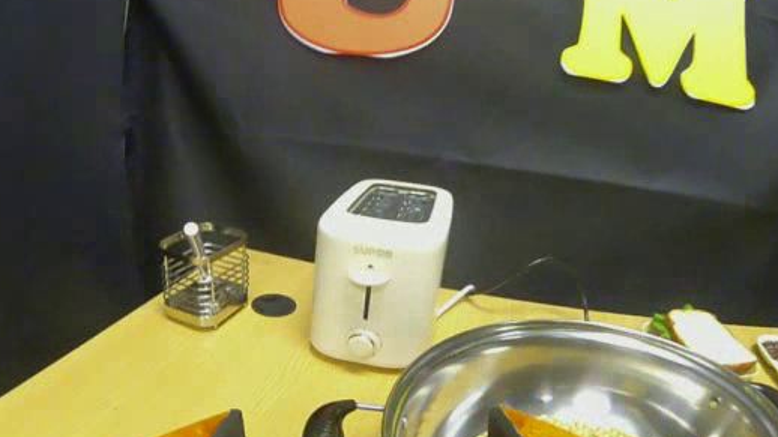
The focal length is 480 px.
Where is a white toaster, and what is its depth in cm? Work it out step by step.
Pixel: (388, 218)
Endpoints: (314, 261), (438, 281)
Apparent size = sqrt((438 - 314)^2 + (281 - 261)^2) = 126 px
Physical size: about 11.3 cm
Distance from the camera = focal length * physical size / apparent size = 480 * 11.3 / 126 = 43.0 cm
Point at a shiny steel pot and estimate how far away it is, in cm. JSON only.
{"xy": [607, 376], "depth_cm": 32.7}
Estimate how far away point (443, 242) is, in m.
0.429
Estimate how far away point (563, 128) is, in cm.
66.5
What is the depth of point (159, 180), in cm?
74.0
